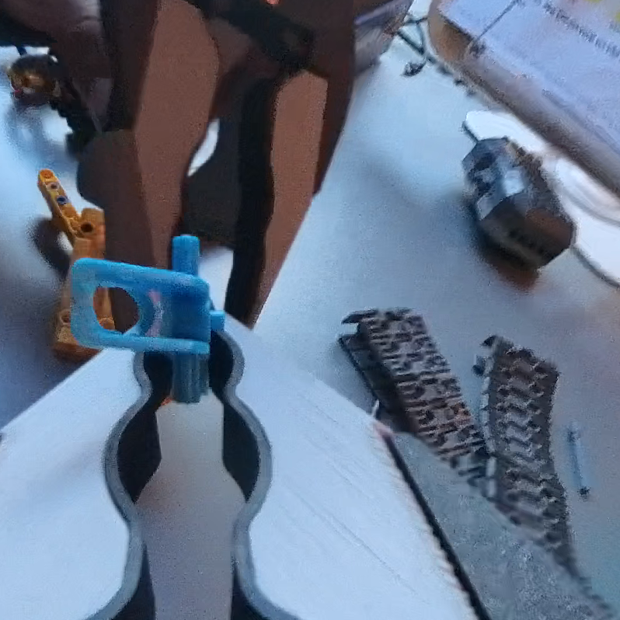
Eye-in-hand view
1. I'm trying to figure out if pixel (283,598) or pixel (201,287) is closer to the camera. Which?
It's pixel (283,598).
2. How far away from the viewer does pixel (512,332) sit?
Estimated at 15.7 in.
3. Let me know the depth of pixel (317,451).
I'd estimate 3.7 in.
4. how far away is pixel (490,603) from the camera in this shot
That's 2.9 in.
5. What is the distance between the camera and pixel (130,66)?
About 6.9 in from the camera.
